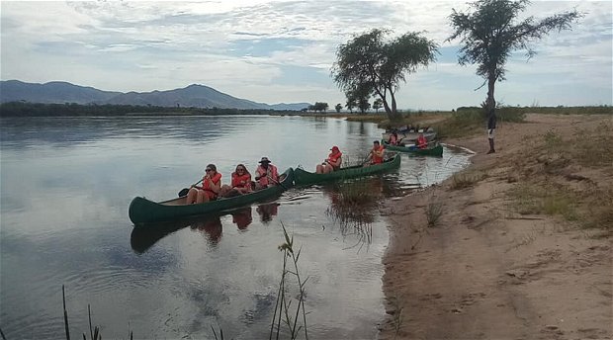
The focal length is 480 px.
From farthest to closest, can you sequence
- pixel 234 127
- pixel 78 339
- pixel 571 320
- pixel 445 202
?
1. pixel 234 127
2. pixel 445 202
3. pixel 78 339
4. pixel 571 320

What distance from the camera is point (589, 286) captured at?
5.19 metres

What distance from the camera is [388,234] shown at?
32.2 feet

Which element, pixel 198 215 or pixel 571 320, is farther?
pixel 198 215

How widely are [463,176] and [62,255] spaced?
10933mm

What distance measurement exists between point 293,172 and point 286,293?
382 inches

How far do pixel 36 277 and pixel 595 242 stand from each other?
28.6 ft

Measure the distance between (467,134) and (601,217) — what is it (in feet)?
90.1

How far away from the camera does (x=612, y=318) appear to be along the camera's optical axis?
438cm

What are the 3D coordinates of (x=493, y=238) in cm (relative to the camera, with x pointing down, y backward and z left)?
(112, -775, -306)

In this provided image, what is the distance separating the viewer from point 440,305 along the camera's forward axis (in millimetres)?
5797

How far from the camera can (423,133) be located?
29.5 meters

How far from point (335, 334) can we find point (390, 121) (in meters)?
45.3

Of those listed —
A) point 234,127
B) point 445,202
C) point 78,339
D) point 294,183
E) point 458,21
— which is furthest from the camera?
point 234,127

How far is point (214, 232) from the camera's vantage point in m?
11.0

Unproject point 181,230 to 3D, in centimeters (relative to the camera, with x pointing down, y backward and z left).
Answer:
(143, -1120, 295)

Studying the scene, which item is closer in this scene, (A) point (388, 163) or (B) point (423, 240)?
(B) point (423, 240)

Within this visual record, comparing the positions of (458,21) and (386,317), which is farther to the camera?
(458,21)

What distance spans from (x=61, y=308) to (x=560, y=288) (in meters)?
6.53

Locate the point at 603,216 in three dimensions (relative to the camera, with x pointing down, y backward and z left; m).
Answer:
(0.69, -6.99, -4.37)

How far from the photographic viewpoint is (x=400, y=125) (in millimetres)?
45688

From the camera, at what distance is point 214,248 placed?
9703 mm

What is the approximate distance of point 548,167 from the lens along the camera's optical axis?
38.7 feet
